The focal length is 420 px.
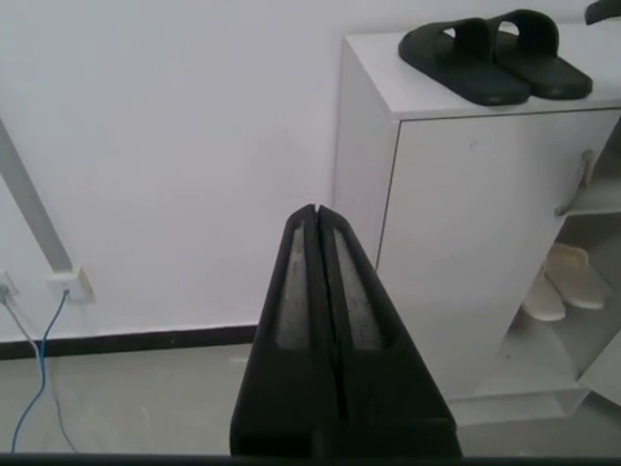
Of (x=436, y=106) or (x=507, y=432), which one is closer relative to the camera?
(x=436, y=106)

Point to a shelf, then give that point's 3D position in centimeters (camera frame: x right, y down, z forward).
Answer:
(620, 197), at (51.8, -6.0, 73.8)

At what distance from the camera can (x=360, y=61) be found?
586mm

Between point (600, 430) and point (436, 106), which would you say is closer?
point (436, 106)

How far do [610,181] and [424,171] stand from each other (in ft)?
1.553

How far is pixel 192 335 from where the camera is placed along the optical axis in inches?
42.46

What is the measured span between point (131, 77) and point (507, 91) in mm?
560

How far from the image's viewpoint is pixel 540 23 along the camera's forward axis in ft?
1.848

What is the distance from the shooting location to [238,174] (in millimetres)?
816

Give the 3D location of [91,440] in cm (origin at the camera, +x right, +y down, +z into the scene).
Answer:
(-51.8, 49.0, 94.4)

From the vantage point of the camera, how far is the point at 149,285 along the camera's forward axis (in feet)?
3.168

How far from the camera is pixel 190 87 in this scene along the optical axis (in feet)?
2.310

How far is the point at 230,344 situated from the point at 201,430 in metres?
0.228

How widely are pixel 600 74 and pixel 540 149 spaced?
0.498ft

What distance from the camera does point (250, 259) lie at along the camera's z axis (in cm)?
95.9

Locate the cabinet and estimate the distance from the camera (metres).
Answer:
(478, 246), 0.626 metres

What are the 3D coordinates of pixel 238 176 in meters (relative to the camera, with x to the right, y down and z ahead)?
(-0.143, -0.110, 0.820)

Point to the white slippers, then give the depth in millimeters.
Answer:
[568, 278], 882 millimeters

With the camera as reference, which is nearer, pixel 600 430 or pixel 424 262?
pixel 424 262

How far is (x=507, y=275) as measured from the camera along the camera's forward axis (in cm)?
68.0
